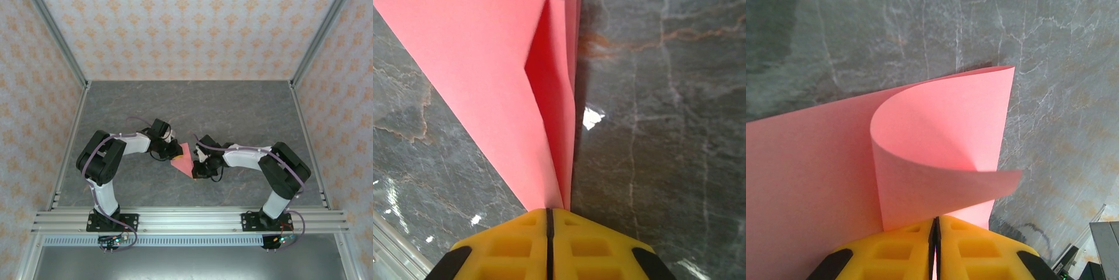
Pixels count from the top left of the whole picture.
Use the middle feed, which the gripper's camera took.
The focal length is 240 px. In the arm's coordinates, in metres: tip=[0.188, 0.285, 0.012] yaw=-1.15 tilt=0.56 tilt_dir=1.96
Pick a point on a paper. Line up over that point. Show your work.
Paper: at (488, 64)
Spot straight below the gripper: (554, 220)
Offset right in the image ≈ -0.022 m
Offset up in the image ≈ 0.058 m
Image right, in the arm's axes = (cos(yaw), sin(yaw)) = (cos(-1.15), sin(-1.15)) = (0.408, -0.913)
Image up, in the arm's axes = (-sin(yaw), cos(yaw)) = (0.913, 0.408)
Move = offset right · image right + offset up · image up = -0.022 · (0.408, -0.913) + 0.058 · (0.913, 0.408) = (0.044, 0.044) m
Target = tip + move = (0.188, 0.285) + (0.044, 0.044) = (0.232, 0.329) m
Length of the move = √(0.044² + 0.044²) = 0.062 m
Lined up to begin with (within 0.02 m)? 0.062 ≥ 0.02, so no
